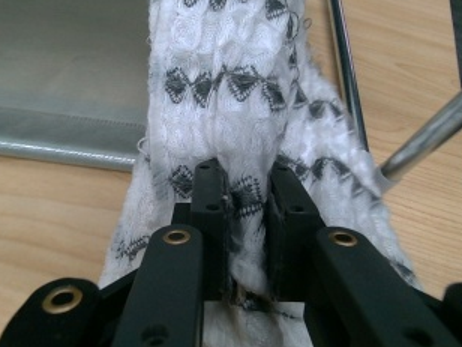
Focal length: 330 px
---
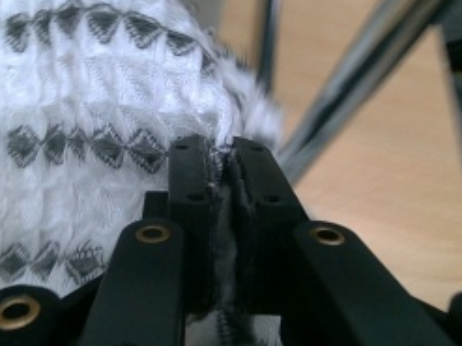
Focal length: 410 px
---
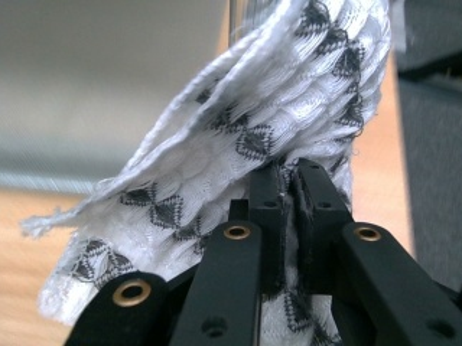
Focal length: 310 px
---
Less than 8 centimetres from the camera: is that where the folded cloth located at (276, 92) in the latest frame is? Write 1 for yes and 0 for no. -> 0
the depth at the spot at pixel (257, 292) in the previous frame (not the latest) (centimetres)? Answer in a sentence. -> Looking through the camera, the spot at pixel (257, 292) in the previous frame (not the latest) is about 8.3 centimetres away.
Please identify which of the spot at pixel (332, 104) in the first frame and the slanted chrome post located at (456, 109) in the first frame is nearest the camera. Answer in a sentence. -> Of the two, the spot at pixel (332, 104) in the first frame and the slanted chrome post located at (456, 109) in the first frame, the one nearest the camera is the slanted chrome post located at (456, 109) in the first frame.
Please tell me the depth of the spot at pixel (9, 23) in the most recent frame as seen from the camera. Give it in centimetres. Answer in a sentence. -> The range from the camera to the spot at pixel (9, 23) in the most recent frame is 23.9 centimetres.
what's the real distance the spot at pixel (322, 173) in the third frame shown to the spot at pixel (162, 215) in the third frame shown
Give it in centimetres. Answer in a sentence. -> The actual distance between the spot at pixel (322, 173) in the third frame shown and the spot at pixel (162, 215) in the third frame shown is close to 5.5 centimetres.
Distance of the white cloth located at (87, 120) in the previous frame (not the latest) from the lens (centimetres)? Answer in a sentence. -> The z-distance from the camera to the white cloth located at (87, 120) in the previous frame (not the latest) is 12.7 centimetres.
